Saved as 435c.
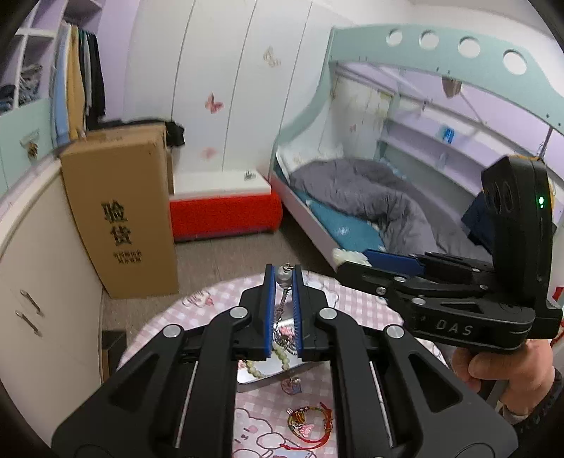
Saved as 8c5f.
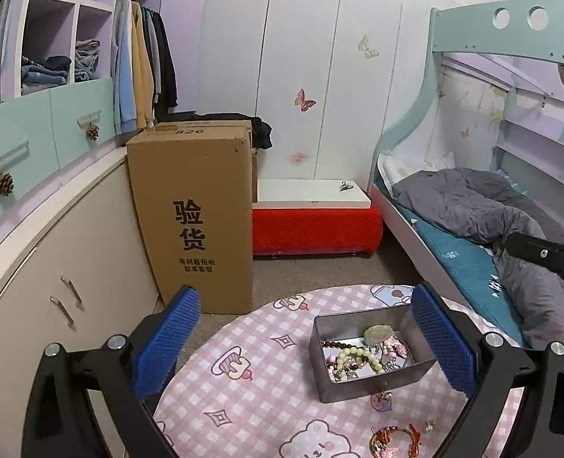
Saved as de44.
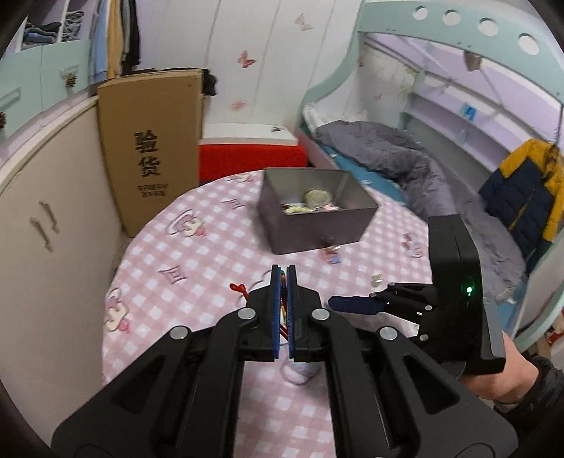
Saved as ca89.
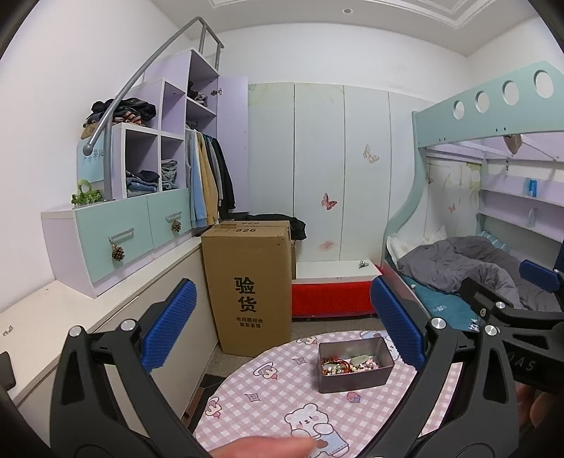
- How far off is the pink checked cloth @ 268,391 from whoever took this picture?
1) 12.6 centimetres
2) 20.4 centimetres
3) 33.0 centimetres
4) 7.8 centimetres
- 3
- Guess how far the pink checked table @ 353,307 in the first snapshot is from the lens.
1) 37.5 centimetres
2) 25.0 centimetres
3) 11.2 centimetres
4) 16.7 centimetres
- 1
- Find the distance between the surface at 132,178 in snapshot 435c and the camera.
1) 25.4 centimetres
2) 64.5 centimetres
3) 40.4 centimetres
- 2
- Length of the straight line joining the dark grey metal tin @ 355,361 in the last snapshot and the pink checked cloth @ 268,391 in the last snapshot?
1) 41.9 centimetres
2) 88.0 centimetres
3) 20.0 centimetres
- 3
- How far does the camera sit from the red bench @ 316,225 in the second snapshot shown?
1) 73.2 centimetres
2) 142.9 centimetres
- 2
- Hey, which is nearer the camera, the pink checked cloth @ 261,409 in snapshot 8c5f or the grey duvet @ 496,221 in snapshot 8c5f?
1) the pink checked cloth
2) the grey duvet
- 1
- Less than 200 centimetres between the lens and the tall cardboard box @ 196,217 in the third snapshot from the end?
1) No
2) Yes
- 2
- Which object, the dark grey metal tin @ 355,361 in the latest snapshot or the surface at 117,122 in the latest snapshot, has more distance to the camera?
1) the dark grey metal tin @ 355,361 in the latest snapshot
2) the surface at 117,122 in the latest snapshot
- 2
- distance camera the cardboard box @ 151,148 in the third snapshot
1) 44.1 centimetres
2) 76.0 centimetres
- 2
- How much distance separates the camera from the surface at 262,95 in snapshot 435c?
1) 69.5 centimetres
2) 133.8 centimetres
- 2
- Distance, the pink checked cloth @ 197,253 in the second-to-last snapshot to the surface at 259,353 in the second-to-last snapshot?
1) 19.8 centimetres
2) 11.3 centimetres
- 1
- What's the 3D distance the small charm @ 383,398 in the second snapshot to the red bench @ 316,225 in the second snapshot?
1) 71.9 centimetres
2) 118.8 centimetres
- 2
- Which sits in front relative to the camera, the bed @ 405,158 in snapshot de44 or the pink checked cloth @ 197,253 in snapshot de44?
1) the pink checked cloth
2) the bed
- 1
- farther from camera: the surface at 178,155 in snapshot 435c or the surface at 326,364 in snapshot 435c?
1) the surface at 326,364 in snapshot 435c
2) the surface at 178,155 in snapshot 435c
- 2
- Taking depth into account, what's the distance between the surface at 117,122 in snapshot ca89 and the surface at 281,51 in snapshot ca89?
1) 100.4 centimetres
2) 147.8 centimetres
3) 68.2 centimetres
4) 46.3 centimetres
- 2
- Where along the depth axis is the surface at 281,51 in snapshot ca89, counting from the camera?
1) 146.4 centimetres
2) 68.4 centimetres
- 1
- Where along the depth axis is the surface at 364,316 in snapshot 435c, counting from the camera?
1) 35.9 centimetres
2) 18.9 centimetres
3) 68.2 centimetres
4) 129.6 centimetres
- 1
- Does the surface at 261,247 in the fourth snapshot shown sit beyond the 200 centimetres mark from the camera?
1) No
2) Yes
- 1
